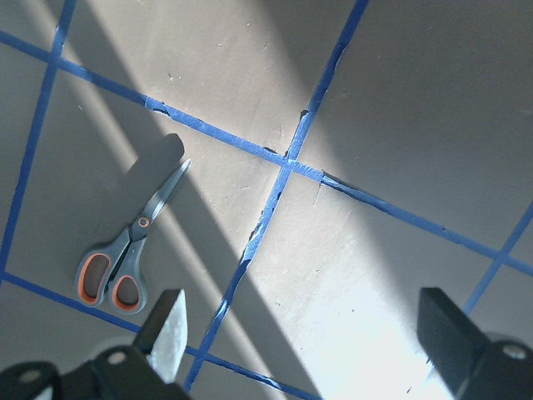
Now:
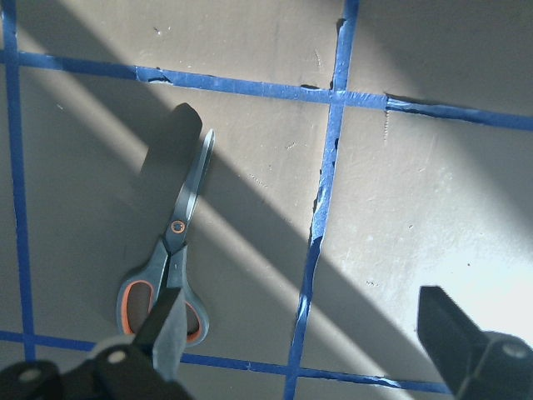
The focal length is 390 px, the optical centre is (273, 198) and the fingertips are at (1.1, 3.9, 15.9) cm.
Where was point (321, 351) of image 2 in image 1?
[227, 345]
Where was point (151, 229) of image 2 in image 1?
[122, 217]
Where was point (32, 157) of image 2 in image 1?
[46, 137]
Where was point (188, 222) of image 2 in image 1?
[152, 221]
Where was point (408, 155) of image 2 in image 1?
[328, 219]
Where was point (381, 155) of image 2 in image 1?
[309, 213]
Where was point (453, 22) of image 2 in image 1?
[383, 136]
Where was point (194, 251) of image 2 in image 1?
[150, 243]
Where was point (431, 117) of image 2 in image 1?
[351, 198]
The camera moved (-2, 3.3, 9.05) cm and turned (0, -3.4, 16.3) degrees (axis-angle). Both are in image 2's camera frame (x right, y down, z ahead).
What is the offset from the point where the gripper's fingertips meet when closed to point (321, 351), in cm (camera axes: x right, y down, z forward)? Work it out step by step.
Match in image 1: (227, 345)
Lens distortion: small
Without the rotation = (227, 345) rotated by (0, 3.4, -16.3) degrees = (293, 348)
Disparity in x = 293 - 321 = -28 px
Pixels from centre = 293 - 273 = 20 px
Depth = (focal length * move right - pixels from centre * move ahead) / disparity = (390 * (-2) - 20 * 9.05) / (-28) = (-780 - 181) / (-28) = -961 / (-28) = 34.3 cm
Right of the camera = (x - centre x) * depth / focal length = (321 - 273) * 34.3 / 390 = 4.2 cm
Down from the camera = (y - centre y) * depth / focal length = (351 - 198) * 34.3 / 390 = 13.5 cm
From the fingertips = (right, down, depth) - fingertips = (4.2, 13.5, 34.3) - (1.1, 3.9, 15.9) = (3.1, 9.6, 18.4) cm
Between the fingers? no
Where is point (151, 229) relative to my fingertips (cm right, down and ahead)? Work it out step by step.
Match in image 1: (122, 217)
Lens distortion: small
Without the rotation = (122, 217) rotated by (0, 3.4, -16.3) degrees = (159, 254)
Disparity in y = 254 - 229 = 25 px
Pixels from centre = 254 - 198 = 56 px
Depth = (focal length * move down - pixels from centre * move ahead) / disparity = (390 * 3.3 - 56 * 9.05) / 25 = (1287 - 506.8) / 25 = 780.2 / 25 = 31.2 cm
Right of the camera = (x - centre x) * depth / focal length = (151 - 273) * 31.2 / 390 = -9.8 cm
Down from the camera = (y - centre y) * depth / focal length = (229 - 198) * 31.2 / 390 = 2.5 cm
From the fingertips = (right, down, depth) - fingertips = (-9.8, 2.5, 31.2) - (1.1, 3.9, 15.9) = (-10.9, -1.4, 15.3) cm
Between the fingers? no
